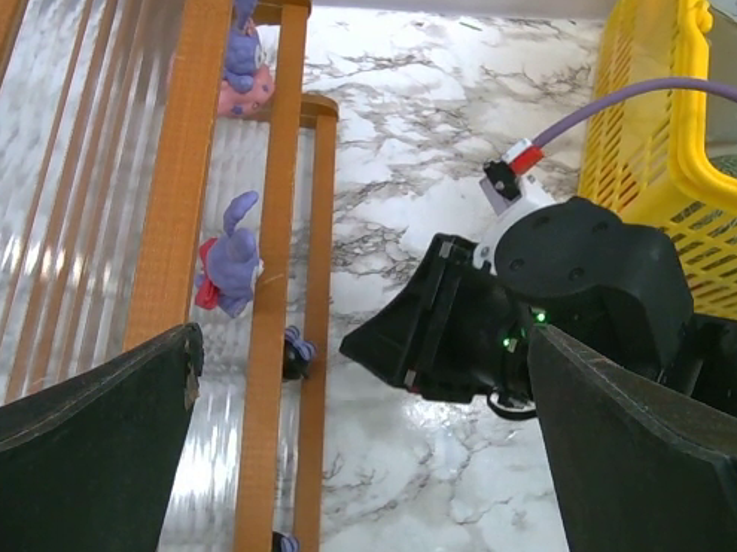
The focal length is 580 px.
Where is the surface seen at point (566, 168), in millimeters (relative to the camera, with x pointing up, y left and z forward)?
(120, -223, 645)

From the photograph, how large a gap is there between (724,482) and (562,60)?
73.5 cm

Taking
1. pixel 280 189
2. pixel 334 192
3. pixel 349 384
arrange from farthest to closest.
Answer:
pixel 334 192 → pixel 349 384 → pixel 280 189

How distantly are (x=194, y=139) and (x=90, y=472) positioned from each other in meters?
0.171

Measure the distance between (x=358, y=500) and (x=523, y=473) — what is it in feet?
0.488

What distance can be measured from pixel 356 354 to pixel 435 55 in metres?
0.416

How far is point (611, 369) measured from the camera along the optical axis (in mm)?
108

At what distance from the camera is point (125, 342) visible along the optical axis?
20.8 cm

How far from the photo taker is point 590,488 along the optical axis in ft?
0.343

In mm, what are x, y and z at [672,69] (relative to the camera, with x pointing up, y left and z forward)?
(156, -228, 425)

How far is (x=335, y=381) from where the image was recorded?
50.9 centimetres

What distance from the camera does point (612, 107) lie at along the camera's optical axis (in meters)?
0.568

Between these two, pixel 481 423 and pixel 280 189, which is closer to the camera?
pixel 280 189

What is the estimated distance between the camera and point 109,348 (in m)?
0.225

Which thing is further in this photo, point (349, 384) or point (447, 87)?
point (447, 87)

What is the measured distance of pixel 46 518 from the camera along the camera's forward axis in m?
0.086

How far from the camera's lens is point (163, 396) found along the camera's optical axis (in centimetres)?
12.7

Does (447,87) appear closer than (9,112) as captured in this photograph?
No

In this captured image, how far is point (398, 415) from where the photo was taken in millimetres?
509

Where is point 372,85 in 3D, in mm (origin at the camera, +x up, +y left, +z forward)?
(209, -5, 635)

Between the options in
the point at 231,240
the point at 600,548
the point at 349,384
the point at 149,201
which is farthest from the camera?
the point at 349,384

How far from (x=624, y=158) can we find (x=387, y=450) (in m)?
0.326

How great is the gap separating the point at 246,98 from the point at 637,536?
360 millimetres
